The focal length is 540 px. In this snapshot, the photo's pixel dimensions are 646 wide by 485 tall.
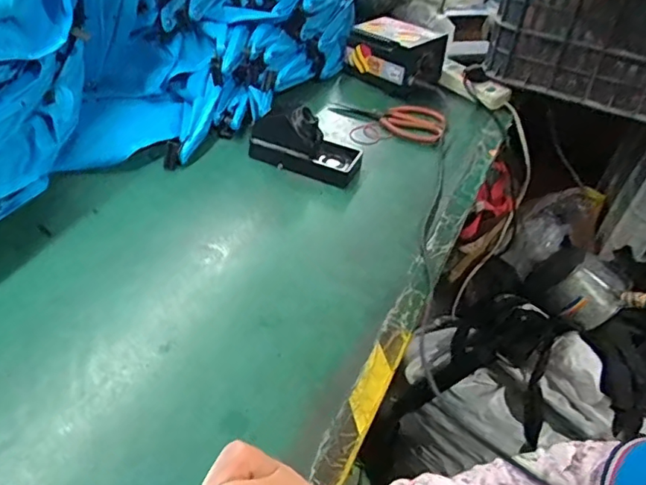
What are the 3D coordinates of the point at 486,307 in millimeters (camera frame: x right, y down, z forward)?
(302, 121, 1025)

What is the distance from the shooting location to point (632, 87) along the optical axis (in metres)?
0.704

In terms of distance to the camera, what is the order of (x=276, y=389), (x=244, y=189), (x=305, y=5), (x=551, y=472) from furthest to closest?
1. (x=305, y=5)
2. (x=244, y=189)
3. (x=276, y=389)
4. (x=551, y=472)

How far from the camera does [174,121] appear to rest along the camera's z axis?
0.746m

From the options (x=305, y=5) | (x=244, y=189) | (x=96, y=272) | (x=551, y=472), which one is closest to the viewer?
(x=551, y=472)

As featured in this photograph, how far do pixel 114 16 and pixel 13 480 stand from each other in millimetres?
586

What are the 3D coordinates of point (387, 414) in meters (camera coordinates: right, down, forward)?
(0.123, 0.333, 1.056)

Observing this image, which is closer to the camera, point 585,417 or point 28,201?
point 28,201

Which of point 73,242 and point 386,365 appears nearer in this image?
point 386,365

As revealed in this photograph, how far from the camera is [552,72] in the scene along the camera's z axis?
0.755 meters

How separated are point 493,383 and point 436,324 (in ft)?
0.551

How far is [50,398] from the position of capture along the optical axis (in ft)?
1.478

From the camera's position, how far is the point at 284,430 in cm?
46.3

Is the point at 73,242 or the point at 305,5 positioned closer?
the point at 73,242

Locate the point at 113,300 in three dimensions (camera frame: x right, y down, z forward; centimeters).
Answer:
(-21.7, 6.0, 54.2)

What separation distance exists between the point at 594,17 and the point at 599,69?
0.094 meters

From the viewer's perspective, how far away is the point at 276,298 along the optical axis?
1.908ft

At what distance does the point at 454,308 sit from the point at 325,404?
61.3 cm

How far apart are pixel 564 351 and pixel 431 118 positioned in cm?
42.3

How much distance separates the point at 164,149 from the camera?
2.289 ft

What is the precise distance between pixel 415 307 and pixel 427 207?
159 mm

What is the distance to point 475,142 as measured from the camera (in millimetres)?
791

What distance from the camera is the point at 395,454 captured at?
1.062 metres
